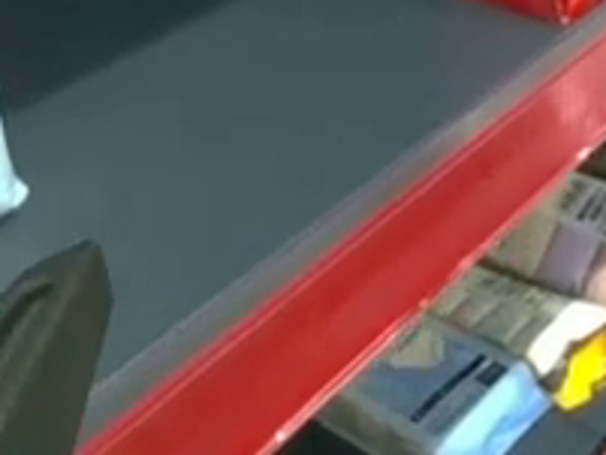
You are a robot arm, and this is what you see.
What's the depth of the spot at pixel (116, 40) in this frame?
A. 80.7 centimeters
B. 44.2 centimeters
B
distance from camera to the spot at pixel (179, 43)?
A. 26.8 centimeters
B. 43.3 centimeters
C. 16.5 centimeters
B
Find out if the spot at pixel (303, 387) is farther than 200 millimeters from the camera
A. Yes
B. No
A
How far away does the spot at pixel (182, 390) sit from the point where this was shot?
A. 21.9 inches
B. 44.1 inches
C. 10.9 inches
C
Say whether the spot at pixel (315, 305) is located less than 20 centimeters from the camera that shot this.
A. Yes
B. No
B
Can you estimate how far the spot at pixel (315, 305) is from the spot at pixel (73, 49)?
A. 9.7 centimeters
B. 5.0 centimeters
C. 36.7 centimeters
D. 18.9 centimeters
D
